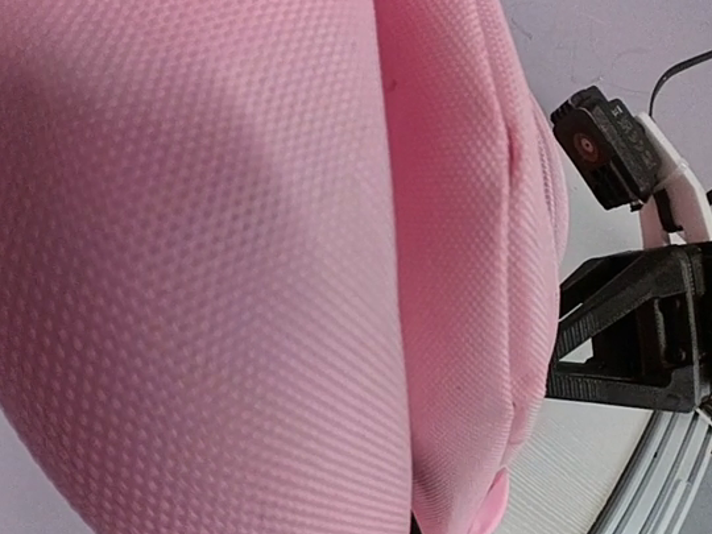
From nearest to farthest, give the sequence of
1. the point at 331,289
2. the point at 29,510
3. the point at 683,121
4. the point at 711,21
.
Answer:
1. the point at 331,289
2. the point at 29,510
3. the point at 711,21
4. the point at 683,121

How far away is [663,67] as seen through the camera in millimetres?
464

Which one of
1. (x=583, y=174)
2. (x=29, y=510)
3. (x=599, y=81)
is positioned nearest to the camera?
(x=583, y=174)

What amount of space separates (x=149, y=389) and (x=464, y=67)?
6.8 centimetres

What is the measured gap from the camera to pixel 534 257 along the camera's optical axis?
0.083 m

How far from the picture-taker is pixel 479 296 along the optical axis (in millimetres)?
78

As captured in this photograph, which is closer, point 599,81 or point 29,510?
point 29,510

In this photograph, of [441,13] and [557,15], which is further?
[557,15]

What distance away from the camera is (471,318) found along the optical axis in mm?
80

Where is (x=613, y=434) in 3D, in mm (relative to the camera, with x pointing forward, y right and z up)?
(395, 269, -177)

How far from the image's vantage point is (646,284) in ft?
0.469

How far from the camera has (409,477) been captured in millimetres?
73

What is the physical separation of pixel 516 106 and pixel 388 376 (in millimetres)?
53

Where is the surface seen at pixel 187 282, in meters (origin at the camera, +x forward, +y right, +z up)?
(0.050, -0.019, -0.002)

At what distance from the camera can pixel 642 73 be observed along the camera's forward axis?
492mm

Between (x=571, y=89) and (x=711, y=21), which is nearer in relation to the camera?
(x=711, y=21)

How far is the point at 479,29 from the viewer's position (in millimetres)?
70

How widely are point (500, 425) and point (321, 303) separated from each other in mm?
55

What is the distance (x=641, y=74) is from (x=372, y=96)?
628mm

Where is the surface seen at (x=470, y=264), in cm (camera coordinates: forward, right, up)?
(7.7, 2.0, 0.0)

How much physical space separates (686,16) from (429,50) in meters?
0.591

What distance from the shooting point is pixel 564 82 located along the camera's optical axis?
0.592m

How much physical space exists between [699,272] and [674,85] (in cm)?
50.9
